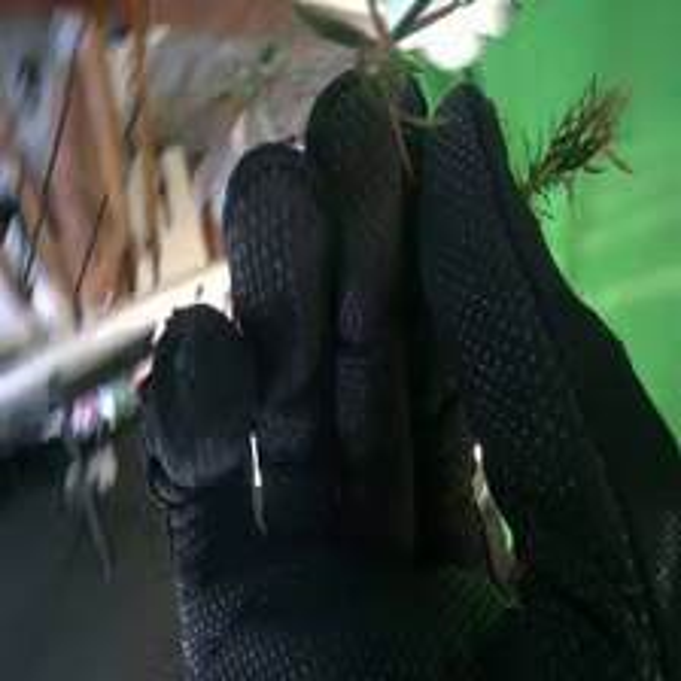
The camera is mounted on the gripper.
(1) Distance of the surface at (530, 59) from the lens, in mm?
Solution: 1077
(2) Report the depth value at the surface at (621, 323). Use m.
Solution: 1.061
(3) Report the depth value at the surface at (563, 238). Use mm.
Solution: 1117
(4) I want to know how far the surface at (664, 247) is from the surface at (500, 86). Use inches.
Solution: 21.2
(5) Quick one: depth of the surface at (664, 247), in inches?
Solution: 37.7
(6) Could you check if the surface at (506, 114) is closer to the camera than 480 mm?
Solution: No.
